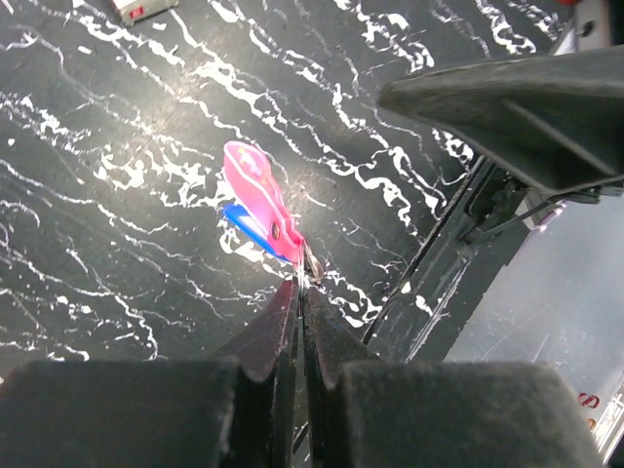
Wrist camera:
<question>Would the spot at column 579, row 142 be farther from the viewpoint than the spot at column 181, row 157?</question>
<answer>Nope</answer>
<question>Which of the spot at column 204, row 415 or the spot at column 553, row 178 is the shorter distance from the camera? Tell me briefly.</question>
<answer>The closer one is the spot at column 204, row 415.</answer>
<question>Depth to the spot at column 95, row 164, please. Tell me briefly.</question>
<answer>35.0 cm from the camera.</answer>
